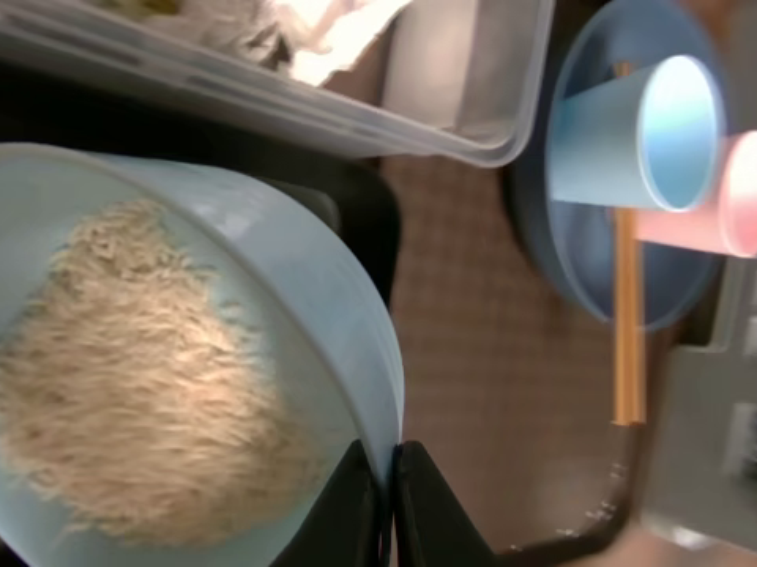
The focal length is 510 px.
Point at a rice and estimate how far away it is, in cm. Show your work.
Position in the image: (150, 432)
Edges: (49, 278), (227, 536)
Apparent size = sqrt((227 - 49)^2 + (536 - 278)^2) = 313 px
True size: about 7.9 cm
Depth = focal length * true size / apparent size = 510 * 7.9 / 313 = 12.9 cm
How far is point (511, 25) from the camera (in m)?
0.192
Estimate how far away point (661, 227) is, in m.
0.328
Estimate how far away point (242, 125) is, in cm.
19.6
